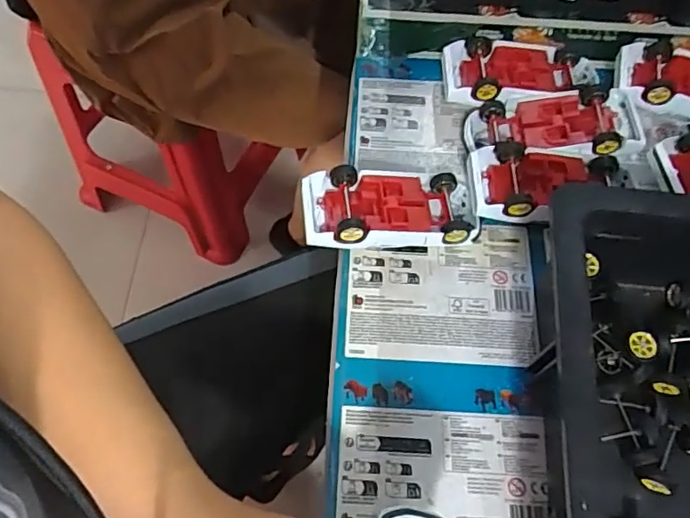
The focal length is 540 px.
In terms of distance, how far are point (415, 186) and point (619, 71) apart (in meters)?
0.218

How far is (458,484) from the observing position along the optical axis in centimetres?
33.4

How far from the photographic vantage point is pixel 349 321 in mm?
379

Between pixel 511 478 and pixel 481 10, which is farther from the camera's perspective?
pixel 481 10

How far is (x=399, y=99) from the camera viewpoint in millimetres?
467

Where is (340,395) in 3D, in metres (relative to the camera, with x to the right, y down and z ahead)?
(-0.003, 0.090, 0.358)

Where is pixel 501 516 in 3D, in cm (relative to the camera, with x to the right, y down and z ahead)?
(9.4, 15.6, 32.7)

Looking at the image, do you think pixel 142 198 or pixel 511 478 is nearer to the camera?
pixel 511 478

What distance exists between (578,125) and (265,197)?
827 mm

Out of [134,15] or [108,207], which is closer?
[134,15]

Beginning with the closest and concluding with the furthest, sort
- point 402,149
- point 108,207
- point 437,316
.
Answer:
point 437,316 < point 402,149 < point 108,207

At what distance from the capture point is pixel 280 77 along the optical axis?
69.6cm

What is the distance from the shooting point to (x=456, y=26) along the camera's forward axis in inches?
20.16

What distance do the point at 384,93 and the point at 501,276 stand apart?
0.628 feet

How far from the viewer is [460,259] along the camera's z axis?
1.321 feet

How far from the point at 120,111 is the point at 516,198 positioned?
675 millimetres

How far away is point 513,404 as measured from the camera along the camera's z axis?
35.7 centimetres

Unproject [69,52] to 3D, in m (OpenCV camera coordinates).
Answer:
(-0.367, -0.274, 0.721)

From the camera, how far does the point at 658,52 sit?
459 mm

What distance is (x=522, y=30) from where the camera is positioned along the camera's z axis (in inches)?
19.95

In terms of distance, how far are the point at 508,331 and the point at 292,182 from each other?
844mm

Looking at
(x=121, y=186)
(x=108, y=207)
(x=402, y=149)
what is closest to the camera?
(x=402, y=149)

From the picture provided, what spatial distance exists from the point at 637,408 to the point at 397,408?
0.151 meters
